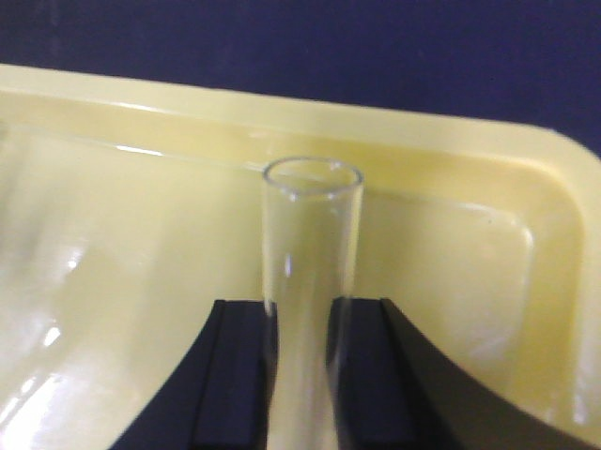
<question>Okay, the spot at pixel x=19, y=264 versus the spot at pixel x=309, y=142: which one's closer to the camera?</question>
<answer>the spot at pixel x=309, y=142</answer>
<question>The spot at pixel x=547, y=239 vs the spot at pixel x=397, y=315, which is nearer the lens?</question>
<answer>the spot at pixel x=397, y=315</answer>
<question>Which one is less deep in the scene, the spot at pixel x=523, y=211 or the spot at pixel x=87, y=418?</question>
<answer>the spot at pixel x=523, y=211</answer>
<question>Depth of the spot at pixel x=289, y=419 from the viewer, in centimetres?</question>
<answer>approx. 14.1cm</answer>
